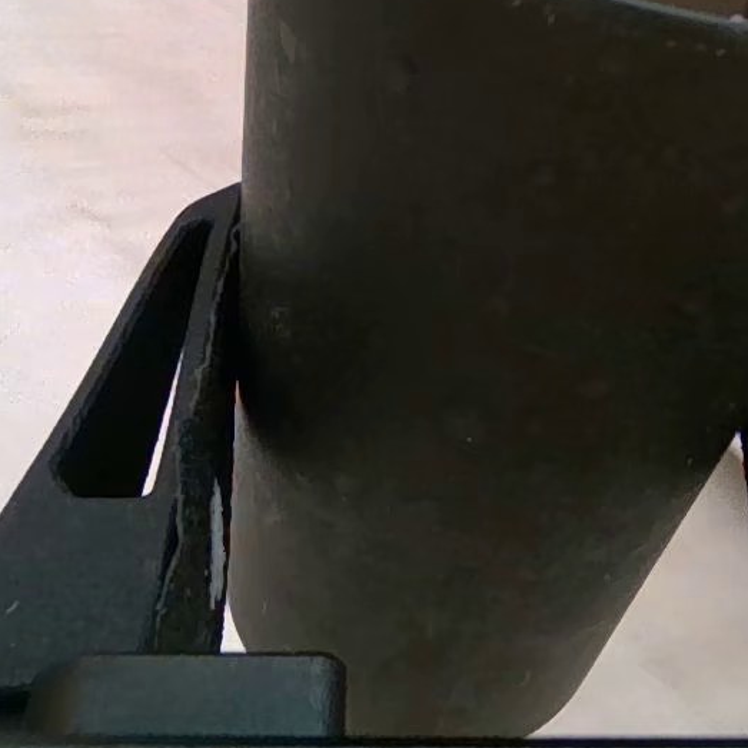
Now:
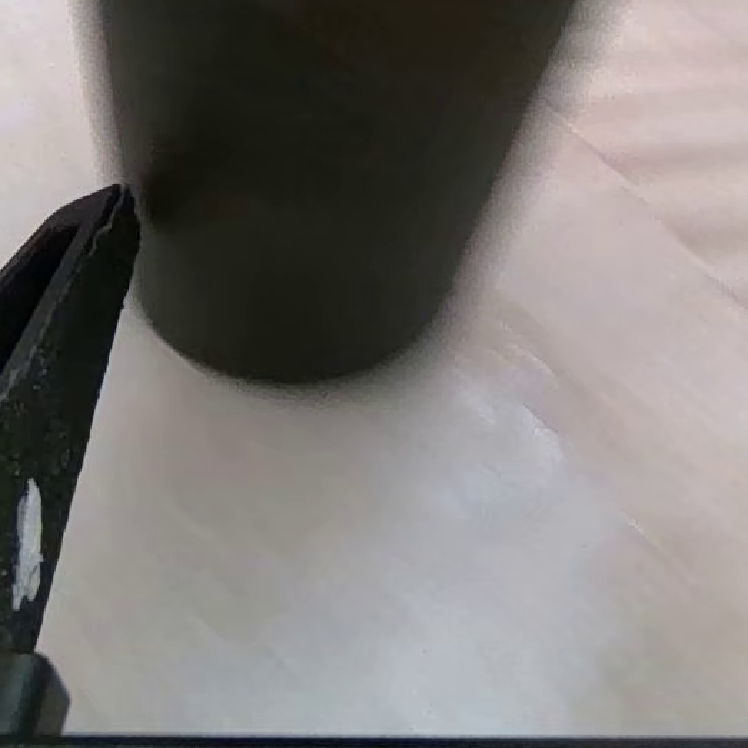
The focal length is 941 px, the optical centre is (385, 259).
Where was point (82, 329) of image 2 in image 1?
on the gripper
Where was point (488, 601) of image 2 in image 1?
out of view
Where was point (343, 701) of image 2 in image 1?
out of view
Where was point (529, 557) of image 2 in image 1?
out of view
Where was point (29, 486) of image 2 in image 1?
on the gripper
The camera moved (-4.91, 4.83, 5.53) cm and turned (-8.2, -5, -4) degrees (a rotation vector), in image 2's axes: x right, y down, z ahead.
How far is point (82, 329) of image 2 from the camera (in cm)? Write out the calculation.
Match in image 1: it moves with the camera, so can't triangulate
Depth ≈ 10.7 cm
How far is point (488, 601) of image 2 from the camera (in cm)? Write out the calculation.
Match in image 1: out of view, so can't triangulate
Depth ≈ 13.1 cm
